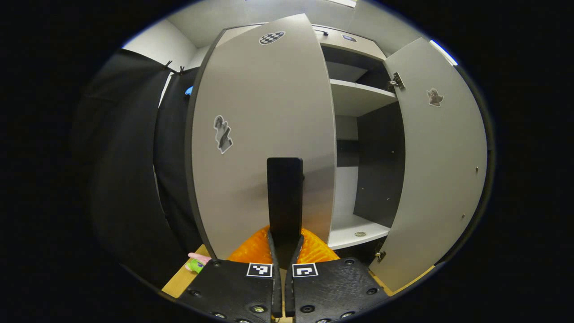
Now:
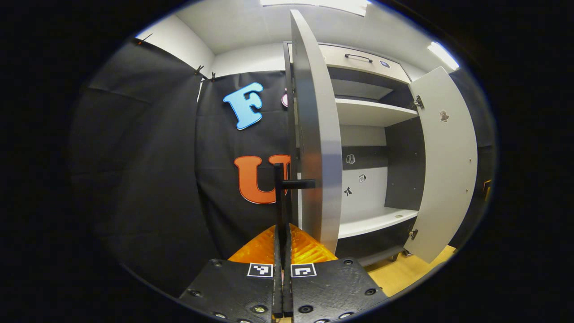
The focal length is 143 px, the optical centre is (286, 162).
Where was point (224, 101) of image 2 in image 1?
[186, 93]
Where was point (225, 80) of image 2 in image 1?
[191, 72]
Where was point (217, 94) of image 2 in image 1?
[181, 87]
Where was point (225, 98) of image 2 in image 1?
[187, 91]
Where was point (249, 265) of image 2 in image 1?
on the gripper
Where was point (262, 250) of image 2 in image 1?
on the gripper
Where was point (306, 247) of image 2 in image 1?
on the gripper
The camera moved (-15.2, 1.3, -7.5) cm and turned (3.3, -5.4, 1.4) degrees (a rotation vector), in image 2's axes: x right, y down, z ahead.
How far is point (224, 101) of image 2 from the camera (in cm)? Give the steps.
Same point in image 1: (186, 93)
Lens distortion: too large to triangulate
Estimated depth ≈ 71.3 cm
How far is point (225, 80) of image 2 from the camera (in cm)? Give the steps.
Same point in image 1: (191, 72)
Lens distortion: too large to triangulate
Estimated depth ≈ 72.7 cm
